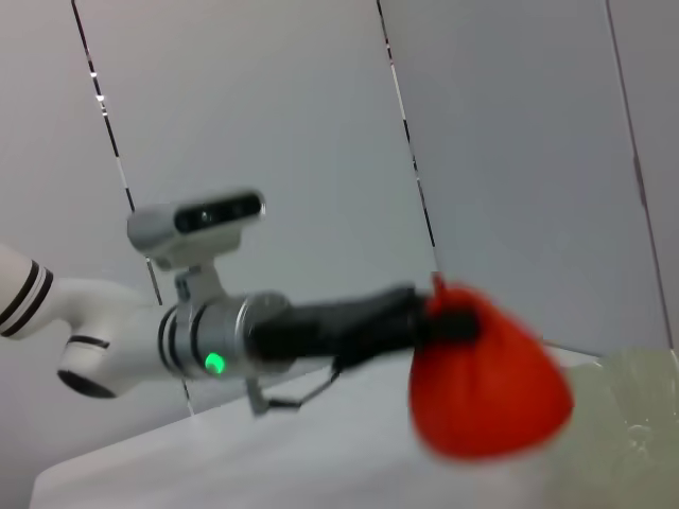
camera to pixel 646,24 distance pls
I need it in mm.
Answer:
547 mm.
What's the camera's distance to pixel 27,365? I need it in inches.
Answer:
31.6 in.
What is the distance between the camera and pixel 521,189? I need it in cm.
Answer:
76.0 cm.
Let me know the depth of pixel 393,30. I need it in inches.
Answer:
36.1 in.
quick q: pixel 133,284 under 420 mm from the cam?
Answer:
No.
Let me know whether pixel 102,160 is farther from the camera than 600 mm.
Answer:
Yes.
